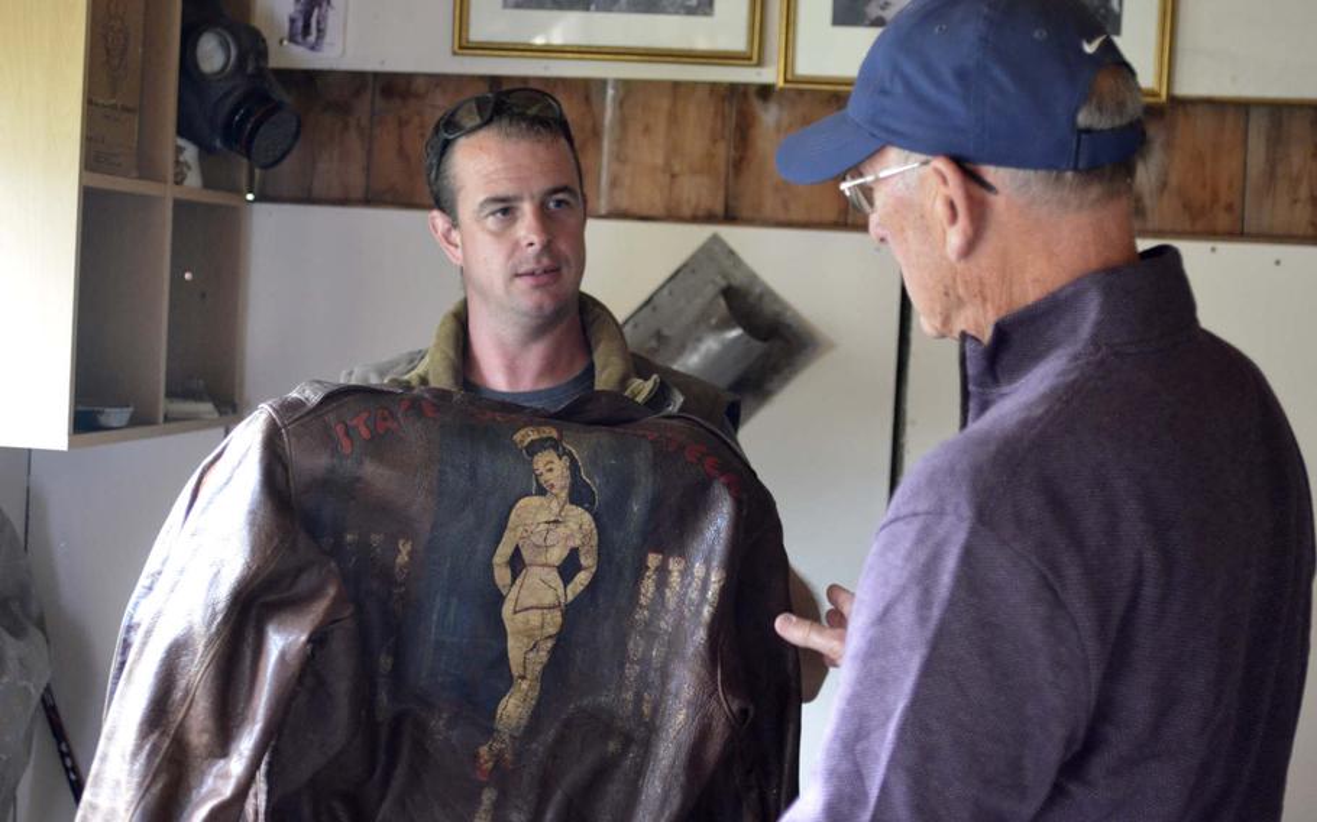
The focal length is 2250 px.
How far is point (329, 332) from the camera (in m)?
2.757
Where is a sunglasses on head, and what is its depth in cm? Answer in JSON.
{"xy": [497, 106], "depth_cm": 242.9}
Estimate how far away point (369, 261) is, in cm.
273.8
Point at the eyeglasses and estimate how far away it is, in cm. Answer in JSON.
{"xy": [866, 183], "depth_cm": 168.8}
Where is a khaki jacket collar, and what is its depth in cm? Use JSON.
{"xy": [596, 336], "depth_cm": 240.0}
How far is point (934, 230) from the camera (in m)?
1.642
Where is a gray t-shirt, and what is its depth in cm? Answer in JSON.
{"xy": [541, 394], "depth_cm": 241.2}
